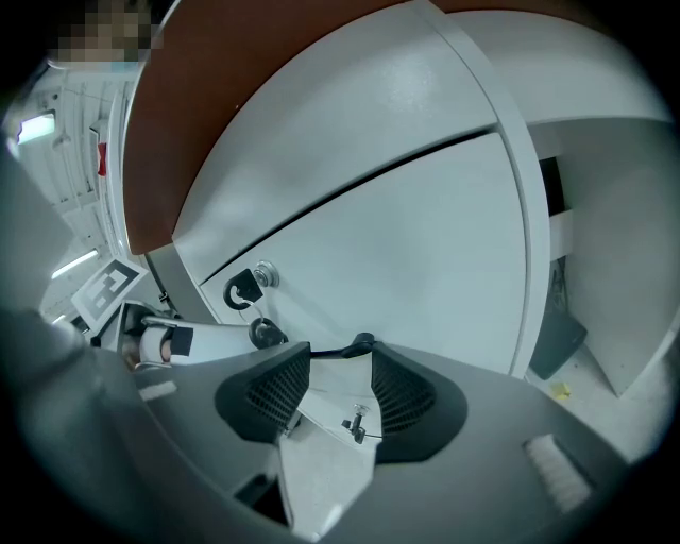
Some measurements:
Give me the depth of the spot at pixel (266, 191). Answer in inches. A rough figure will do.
Approximately 3 inches.
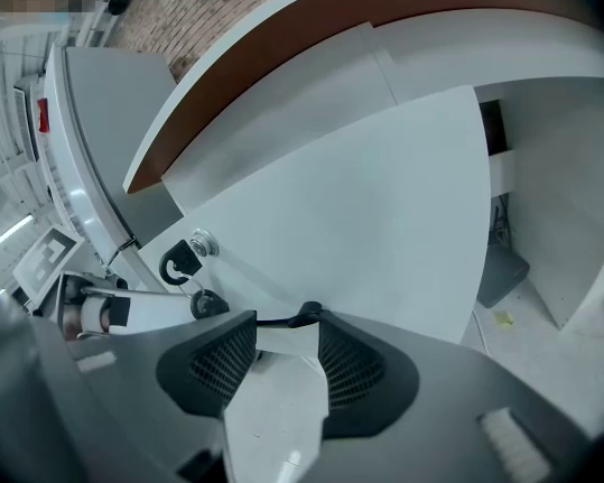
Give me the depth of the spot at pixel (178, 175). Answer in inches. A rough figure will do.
Approximately 8 inches.
